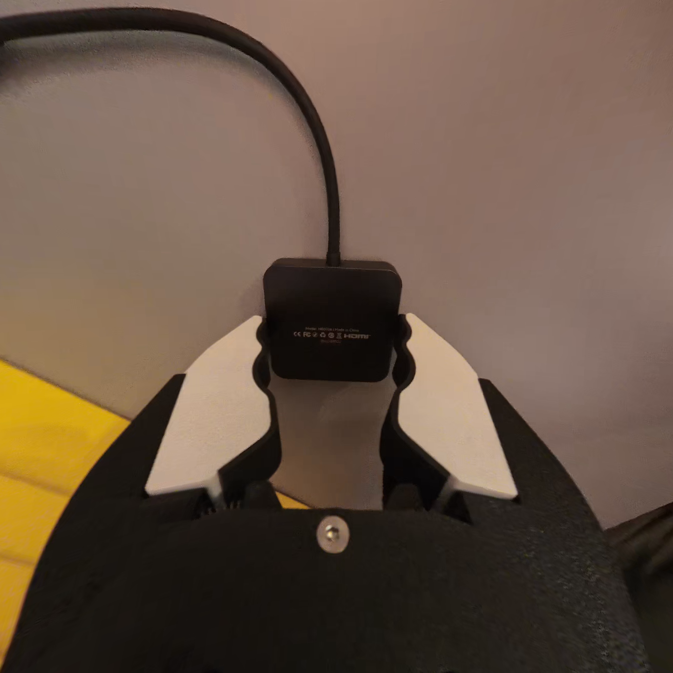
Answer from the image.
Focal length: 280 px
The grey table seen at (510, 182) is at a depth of 11.9 centimetres.
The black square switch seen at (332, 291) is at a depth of 12.4 centimetres.
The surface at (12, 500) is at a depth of 11.3 centimetres.
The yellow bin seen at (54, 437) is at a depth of 13.9 centimetres.
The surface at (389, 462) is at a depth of 7.6 centimetres.
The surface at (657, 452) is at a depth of 21.3 centimetres.
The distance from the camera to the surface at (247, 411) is 7.7 centimetres.
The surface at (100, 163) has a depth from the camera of 10.9 centimetres.
